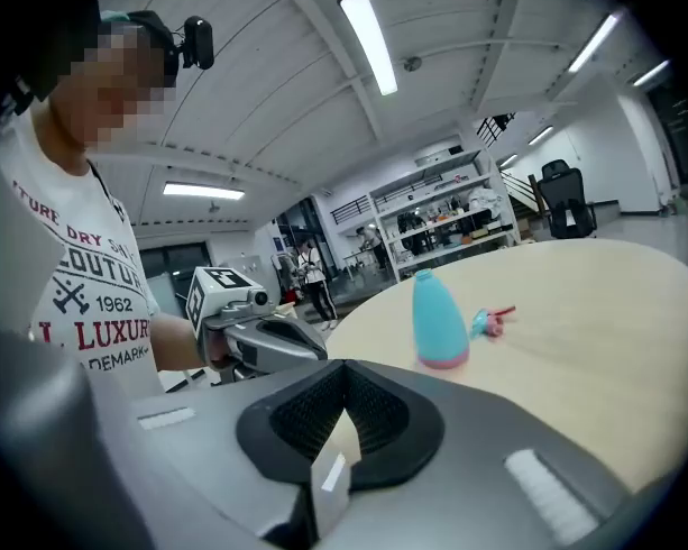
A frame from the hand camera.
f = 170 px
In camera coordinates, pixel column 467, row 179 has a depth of 2.03 m.
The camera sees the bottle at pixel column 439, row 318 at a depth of 0.22 m.
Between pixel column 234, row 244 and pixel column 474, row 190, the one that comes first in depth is pixel column 474, row 190.
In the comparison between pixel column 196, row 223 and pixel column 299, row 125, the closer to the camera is pixel column 299, row 125.
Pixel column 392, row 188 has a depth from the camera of 2.60 m.
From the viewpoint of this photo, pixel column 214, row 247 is 3.28 m away.
